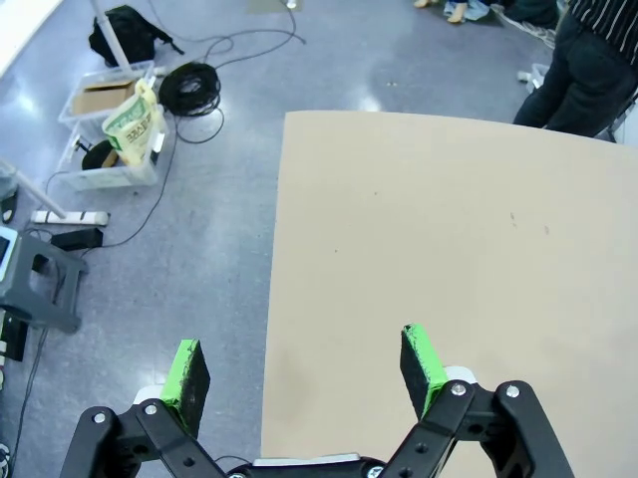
**Question:** Find the distance between the surface at (527, 398) and the camera. Report lengths in metres. Leave out the unit.
**Answer:** 0.09

**Question:** At what distance from the camera does the surface at (116, 198) appear, in metres? Leave out the unit.
**Answer:** 1.57

**Question:** Find the depth of the surface at (186, 181). Report lengths in metres. Leave out the unit.
**Answer:** 1.59

**Question:** The surface at (315, 14) — depth, in metres? Leave out the unit.
**Answer:** 2.08

**Question:** From this vantage point, how far off is the surface at (85, 265), in metres? Leave out the unit.
**Answer:** 1.43

**Question:** From where this photo was taken, how far away is the surface at (264, 104), in metres? Leave out the unit.
**Answer:** 1.75

**Question:** Judging from the image, how far is the surface at (264, 104) from the surface at (156, 186), in metres? Leave out the unit.
**Answer:** 0.70

**Question:** Could you tell me how far apart the surface at (85, 265) and the surface at (186, 181) really are, in metres? Leave out the unit.
**Answer:** 0.63

